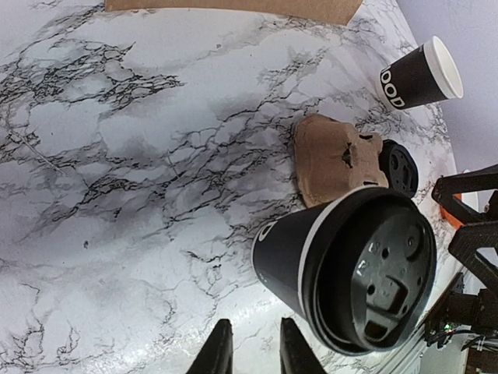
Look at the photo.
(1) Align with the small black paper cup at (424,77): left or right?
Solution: right
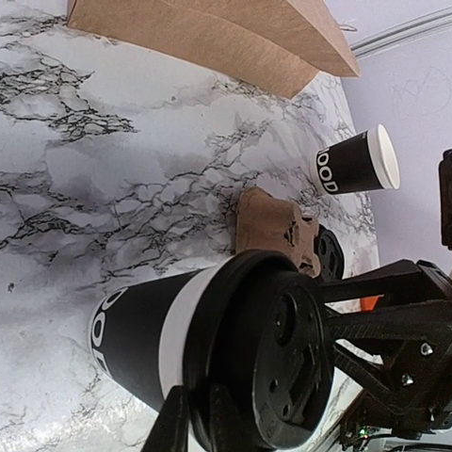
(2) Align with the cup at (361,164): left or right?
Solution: right
